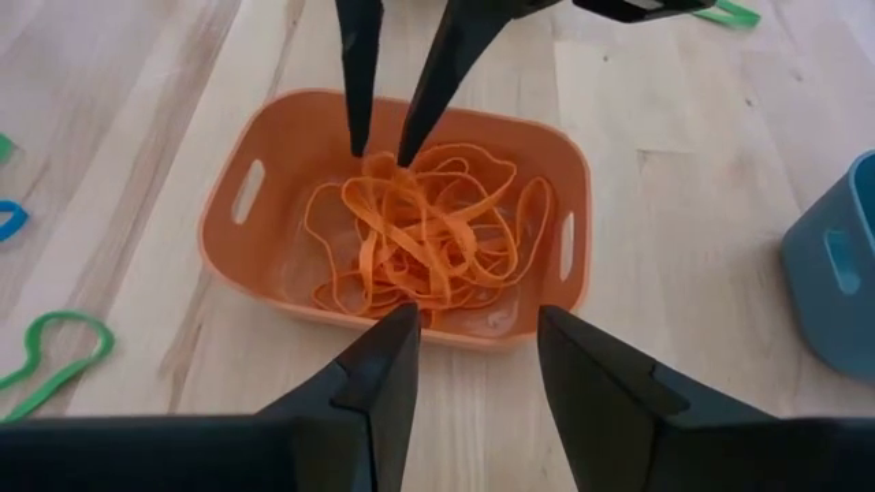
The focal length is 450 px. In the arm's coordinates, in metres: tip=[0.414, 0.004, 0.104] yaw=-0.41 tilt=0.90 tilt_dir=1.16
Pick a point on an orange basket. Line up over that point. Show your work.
Orange basket: at (263, 253)
Where the gripper would land: (459, 410)
Error right in the image ≈ -0.096 m
Error up in the image ≈ 0.068 m
Image right, in the arm's axes = (cos(yaw), sin(yaw)) = (cos(-0.41), sin(-0.41)) = (0.917, -0.399)
Image up, in the arm's axes = (-sin(yaw), cos(yaw)) = (0.399, 0.917)
Move = error right × image right + error up × image up = -0.096 × (0.917, -0.399) + 0.068 × (0.399, 0.917) = (-0.061, 0.101) m
Target = tip + move = (0.414, 0.004) + (-0.061, 0.101) = (0.353, 0.105) m
Distance to move = √((-0.061)² + 0.101²) = 0.118 m
Lined up already (within 0.02 m)? 0.118 ≥ 0.02, so no
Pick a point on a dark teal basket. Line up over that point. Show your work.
Dark teal basket: at (827, 246)
Where the gripper would land: (459, 410)
Error right in the image ≈ 0.172 m
Error up in the image ≈ 0.067 m
Image right, in the arm's axes = (cos(yaw), sin(yaw)) = (cos(-0.41), sin(-0.41)) = (0.917, -0.399)
Image up, in the arm's axes = (-sin(yaw), cos(yaw)) = (0.399, 0.917)
Move = error right × image right + error up × image up = 0.172 × (0.917, -0.399) + 0.067 × (0.399, 0.917) = (0.184, -0.007) m
Target = tip + move = (0.414, 0.004) + (0.184, -0.007) = (0.598, -0.003) m
Distance to move = √(0.184² + (-0.007)²) = 0.184 m
Lined up already (within 0.02 m)? 0.184 ≥ 0.02, so no
